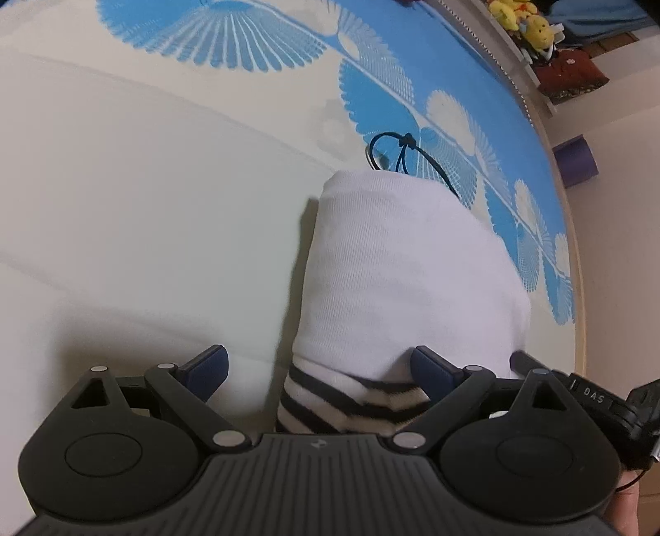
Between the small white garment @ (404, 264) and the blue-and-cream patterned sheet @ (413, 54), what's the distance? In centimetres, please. 47 centimetres
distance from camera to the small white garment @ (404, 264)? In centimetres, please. 16 centimetres
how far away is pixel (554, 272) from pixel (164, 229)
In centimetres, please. 82 centimetres
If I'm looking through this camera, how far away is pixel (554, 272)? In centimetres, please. 62 centimetres
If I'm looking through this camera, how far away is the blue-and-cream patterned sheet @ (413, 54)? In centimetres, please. 41 centimetres
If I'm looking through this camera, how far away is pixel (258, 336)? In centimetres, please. 18 centimetres
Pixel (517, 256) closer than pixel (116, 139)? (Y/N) N
